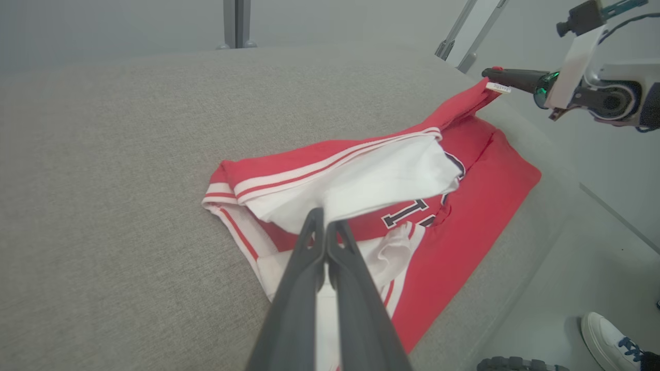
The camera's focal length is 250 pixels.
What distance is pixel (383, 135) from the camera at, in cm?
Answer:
31.5 cm.
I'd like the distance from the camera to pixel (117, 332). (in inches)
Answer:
5.4 in.
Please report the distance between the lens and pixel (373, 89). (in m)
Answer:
0.386 m.
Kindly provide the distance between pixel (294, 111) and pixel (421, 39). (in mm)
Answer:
1004 mm.
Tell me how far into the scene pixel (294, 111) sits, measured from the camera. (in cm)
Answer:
29.9 cm.
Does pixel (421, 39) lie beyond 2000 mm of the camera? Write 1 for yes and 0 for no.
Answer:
0
